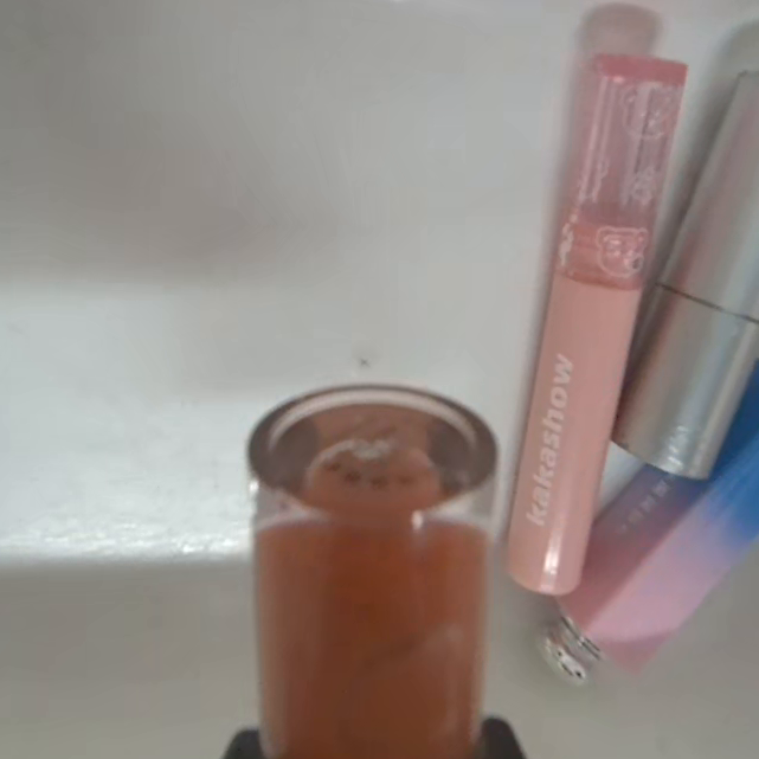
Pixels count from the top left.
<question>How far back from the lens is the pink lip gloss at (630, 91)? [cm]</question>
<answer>The range from the camera to the pink lip gloss at (630, 91) is 14.5 centimetres.</answer>
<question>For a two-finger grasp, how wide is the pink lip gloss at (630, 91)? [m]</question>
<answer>In reality, the pink lip gloss at (630, 91) is 0.017 metres wide.</answer>
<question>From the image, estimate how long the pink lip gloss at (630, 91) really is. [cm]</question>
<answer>The actual length of the pink lip gloss at (630, 91) is close to 10.2 centimetres.</answer>
